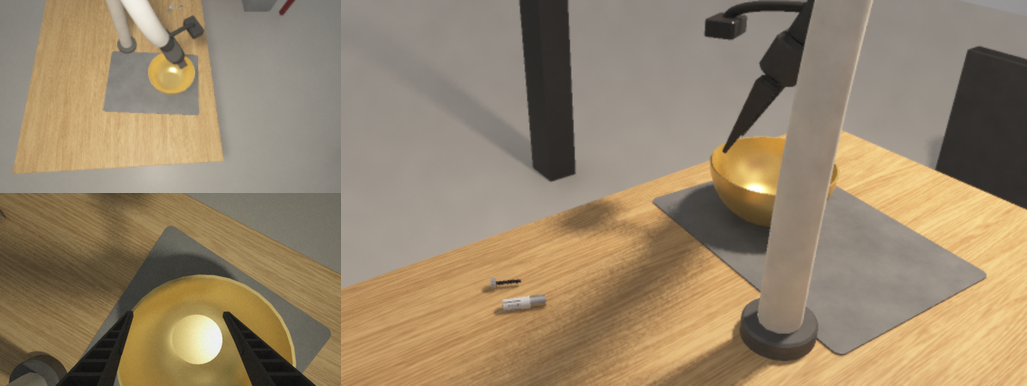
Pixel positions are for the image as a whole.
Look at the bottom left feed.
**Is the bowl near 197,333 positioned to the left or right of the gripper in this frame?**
Right for the bowl near 197,333.

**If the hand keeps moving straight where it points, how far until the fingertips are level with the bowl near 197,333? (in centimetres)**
Approx. 8 centimetres.

